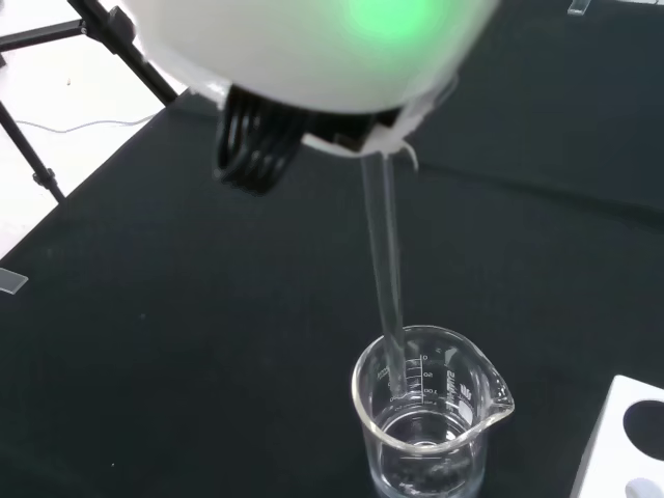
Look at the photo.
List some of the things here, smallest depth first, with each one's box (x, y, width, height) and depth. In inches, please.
1. white rack with holes: [571, 376, 93, 122]; 10.9 in
2. clear glass beaker: [352, 326, 163, 172]; 14.7 in
3. black tripod: [0, 0, 177, 202]; 24.8 in

